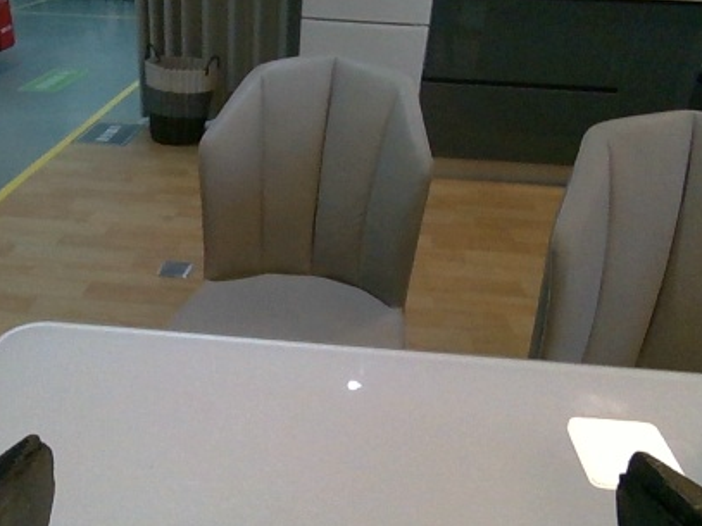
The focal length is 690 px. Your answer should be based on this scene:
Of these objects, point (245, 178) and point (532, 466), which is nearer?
point (532, 466)

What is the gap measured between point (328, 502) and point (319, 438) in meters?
0.087

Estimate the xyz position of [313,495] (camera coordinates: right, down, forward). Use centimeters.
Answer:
(-3.1, 19.4, 56.1)

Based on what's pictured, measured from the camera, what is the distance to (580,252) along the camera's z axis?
3.563 feet

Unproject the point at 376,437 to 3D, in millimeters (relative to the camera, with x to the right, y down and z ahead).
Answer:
(24, 165, 647)

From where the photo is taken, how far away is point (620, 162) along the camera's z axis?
108.6cm

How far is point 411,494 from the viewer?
22.75 inches

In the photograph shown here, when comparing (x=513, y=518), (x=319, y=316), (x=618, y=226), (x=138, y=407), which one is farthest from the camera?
(x=319, y=316)

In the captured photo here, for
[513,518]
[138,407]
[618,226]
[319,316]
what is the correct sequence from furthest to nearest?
[319,316] → [618,226] → [138,407] → [513,518]

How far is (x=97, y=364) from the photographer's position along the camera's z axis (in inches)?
27.88

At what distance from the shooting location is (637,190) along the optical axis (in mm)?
1095

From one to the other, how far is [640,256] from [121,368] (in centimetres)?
80.8

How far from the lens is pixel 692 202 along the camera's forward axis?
1.113 m

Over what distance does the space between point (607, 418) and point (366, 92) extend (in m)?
0.700

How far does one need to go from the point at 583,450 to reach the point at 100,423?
1.500ft

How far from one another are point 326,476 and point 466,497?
0.119 metres

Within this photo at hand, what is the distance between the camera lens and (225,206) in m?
1.234

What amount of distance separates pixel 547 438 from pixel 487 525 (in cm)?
14.7

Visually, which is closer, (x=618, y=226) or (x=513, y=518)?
(x=513, y=518)

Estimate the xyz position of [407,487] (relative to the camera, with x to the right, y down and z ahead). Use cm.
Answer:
(4.9, 19.2, 58.5)

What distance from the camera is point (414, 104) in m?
1.191

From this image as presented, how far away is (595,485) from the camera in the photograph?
2.031 ft

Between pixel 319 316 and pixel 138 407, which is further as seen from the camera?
pixel 319 316
